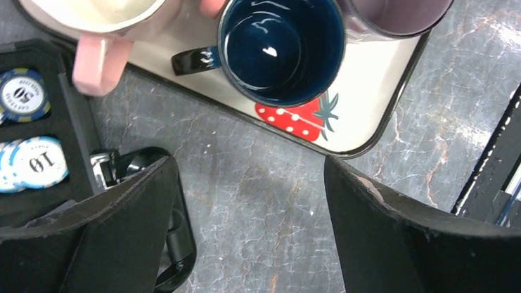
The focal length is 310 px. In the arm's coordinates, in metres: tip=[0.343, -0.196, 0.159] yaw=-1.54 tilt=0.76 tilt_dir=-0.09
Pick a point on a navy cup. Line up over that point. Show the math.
Navy cup: at (278, 50)
Spot straight below the gripper: (232, 124)
Offset right in the image: about 0.043 m
Offset up in the image: about 0.070 m
Image right, in the arm's axes = (cos(yaw), sin(yaw)) = (cos(-1.54), sin(-1.54)) = (0.031, -1.000)
Image up, in the arm's axes = (-sin(yaw), cos(yaw)) = (1.000, 0.031)
Move = offset right * image right + offset up * image up = 0.043 * (0.031, -1.000) + 0.070 * (1.000, 0.031) = (0.071, -0.041) m
Target = tip + move = (0.343, -0.196) + (0.071, -0.041) = (0.414, -0.237) m
Length of the move = sqrt(0.071^2 + (-0.041)^2) = 0.082 m
Lined up before moving (within 0.02 m)? 0.082 >= 0.02, so no
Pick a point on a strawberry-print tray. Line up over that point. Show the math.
Strawberry-print tray: at (338, 124)
Spot straight below the gripper: (232, 124)
Offset right in the image: about 0.107 m
Offset up in the image: about -0.001 m
Image right, in the arm's axes = (cos(yaw), sin(yaw)) = (cos(-1.54), sin(-1.54)) = (0.031, -1.000)
Image up, in the arm's axes = (-sin(yaw), cos(yaw)) = (1.000, 0.031)
Move = offset right * image right + offset up * image up = 0.107 * (0.031, -1.000) + (-0.001) * (1.000, 0.031) = (0.002, -0.107) m
Target = tip + move = (0.343, -0.196) + (0.002, -0.107) = (0.345, -0.303) m
Length of the move = sqrt(0.002^2 + (-0.107)^2) = 0.107 m
Lined up before moving (within 0.02 m)? 0.107 >= 0.02, so no
